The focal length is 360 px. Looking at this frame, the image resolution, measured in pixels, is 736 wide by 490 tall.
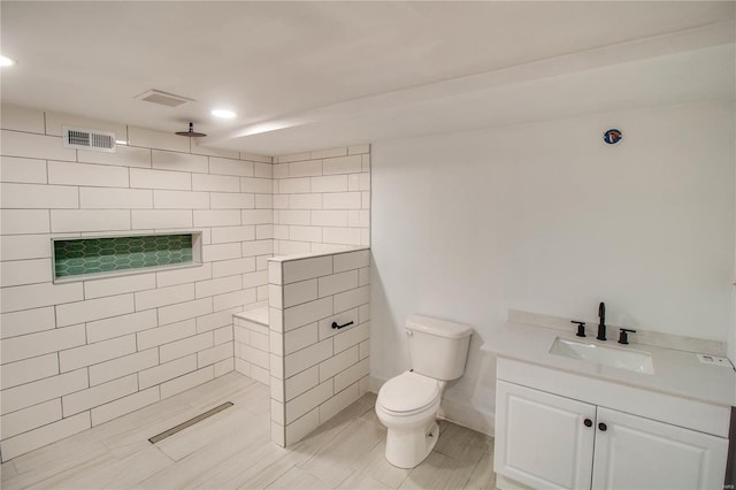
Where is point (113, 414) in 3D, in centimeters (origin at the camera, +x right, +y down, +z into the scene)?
(-185, 123, 261)

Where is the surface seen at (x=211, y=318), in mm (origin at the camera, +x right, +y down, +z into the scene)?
(-1391, 647, 3184)

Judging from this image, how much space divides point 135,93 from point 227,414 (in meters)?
2.25

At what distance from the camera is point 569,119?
211 centimetres

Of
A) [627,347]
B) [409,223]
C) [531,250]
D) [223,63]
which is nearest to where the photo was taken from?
[223,63]

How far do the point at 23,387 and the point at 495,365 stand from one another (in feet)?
9.86

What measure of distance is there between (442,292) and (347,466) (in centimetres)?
129

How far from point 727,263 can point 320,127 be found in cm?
234

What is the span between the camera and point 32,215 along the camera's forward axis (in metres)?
2.22

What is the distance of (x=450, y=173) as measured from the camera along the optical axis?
101 inches

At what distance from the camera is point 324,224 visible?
3295mm

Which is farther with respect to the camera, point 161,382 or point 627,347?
point 161,382

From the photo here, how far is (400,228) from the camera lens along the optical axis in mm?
2834

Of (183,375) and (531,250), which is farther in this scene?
(183,375)

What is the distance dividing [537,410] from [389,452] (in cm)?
96

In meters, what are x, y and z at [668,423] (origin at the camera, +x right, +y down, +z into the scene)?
(1.27, 0.76, 1.52)

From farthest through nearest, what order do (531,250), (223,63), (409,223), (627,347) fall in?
(409,223) → (531,250) → (627,347) → (223,63)

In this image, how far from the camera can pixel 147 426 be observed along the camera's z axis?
8.39 feet

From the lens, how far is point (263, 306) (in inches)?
141

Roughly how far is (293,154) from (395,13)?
7.84 ft

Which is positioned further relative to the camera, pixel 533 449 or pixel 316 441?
pixel 316 441

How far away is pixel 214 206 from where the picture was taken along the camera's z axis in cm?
317

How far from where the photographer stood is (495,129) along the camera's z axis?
7.76 feet
